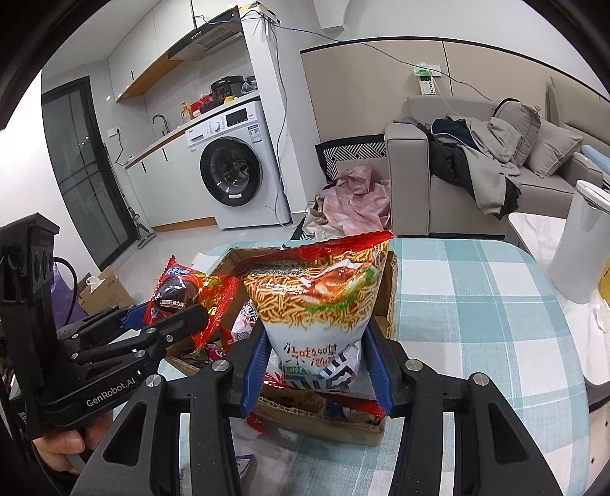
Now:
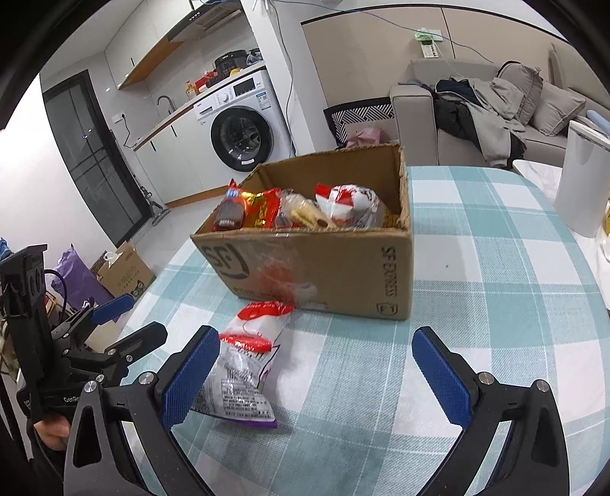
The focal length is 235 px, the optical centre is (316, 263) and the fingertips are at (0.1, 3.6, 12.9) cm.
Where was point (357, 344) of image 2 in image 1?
[326, 464]
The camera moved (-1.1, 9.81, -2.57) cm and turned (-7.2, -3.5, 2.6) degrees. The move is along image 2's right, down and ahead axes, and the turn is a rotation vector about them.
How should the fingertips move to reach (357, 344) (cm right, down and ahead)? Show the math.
Match in image 1: (326, 464)
Lens distortion: too large to triangulate
Depth by eye ≈ 21.9 cm
Right of the camera ≈ 4.1 cm
Down from the camera ≈ 7.9 cm
From the fingertips = (right, down, depth) − fingertips = (4.1, 7.9, 21.9) − (0.1, 3.6, 12.9) = (4.0, 4.3, 9.0) cm
Between the fingers? no
